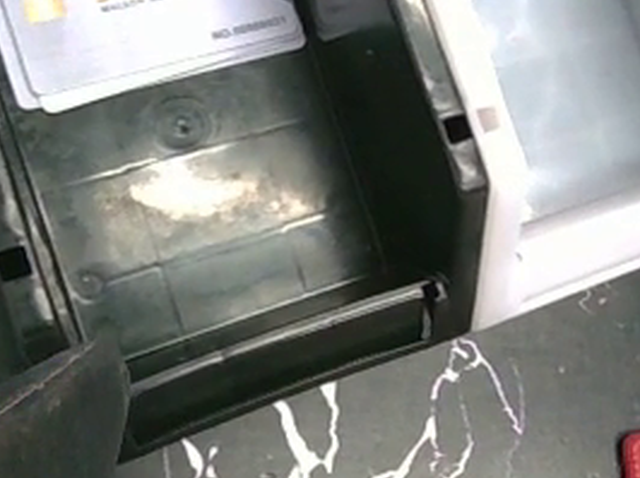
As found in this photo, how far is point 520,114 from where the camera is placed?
1.081 feet

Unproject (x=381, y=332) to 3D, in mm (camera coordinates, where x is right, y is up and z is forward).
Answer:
(18, -27, 274)

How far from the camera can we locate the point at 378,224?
30.9 centimetres

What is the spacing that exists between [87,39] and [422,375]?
15.1 centimetres

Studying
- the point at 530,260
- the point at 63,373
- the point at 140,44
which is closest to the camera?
the point at 63,373

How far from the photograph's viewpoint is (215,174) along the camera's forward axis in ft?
0.998

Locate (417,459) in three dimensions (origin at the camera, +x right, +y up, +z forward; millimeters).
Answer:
(33, -73, 311)

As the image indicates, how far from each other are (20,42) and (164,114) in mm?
47

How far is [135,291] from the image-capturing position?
11.64 inches

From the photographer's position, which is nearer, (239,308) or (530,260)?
(530,260)

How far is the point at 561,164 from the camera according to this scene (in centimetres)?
33.0

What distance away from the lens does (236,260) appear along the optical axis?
0.994 ft

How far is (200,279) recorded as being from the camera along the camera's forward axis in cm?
30.0

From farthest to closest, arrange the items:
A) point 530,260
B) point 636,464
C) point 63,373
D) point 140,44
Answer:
point 636,464 > point 140,44 > point 530,260 > point 63,373

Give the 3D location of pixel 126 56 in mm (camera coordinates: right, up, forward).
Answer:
(-59, 57, 299)

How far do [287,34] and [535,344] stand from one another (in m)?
0.135

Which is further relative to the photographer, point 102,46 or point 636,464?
point 636,464

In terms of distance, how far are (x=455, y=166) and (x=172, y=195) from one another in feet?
0.331

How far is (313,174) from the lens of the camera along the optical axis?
31.1 centimetres

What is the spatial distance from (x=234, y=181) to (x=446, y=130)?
0.088m

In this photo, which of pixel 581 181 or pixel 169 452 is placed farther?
pixel 581 181

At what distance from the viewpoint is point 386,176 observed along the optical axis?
287mm

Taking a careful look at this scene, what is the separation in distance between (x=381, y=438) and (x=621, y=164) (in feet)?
0.431
